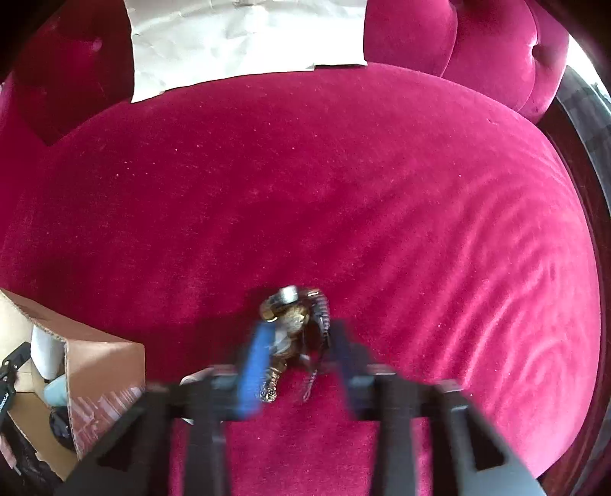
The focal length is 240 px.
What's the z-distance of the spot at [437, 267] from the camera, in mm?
About 135 millimeters from the camera.
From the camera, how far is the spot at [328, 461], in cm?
It's about 11 centimeters away.
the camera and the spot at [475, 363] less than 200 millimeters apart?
Yes.
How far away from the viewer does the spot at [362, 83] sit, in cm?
About 18 centimeters from the camera.
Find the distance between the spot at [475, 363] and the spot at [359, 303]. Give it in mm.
Best guess: 98 millimeters.
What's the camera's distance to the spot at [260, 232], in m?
The spot at [260, 232] sits about 0.14 meters away.
